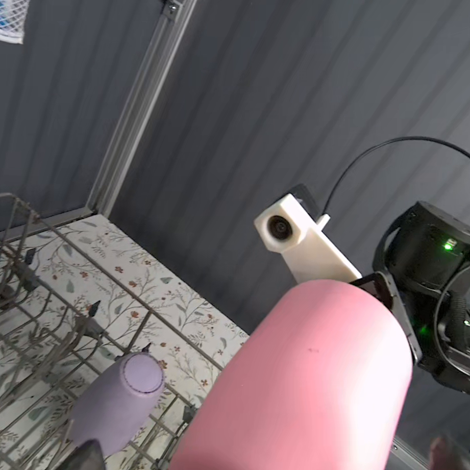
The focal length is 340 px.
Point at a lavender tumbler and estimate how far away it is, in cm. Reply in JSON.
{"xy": [111, 409], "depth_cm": 35.8}
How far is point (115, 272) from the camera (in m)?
0.671
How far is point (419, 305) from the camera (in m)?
0.297
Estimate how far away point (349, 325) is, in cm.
14.7
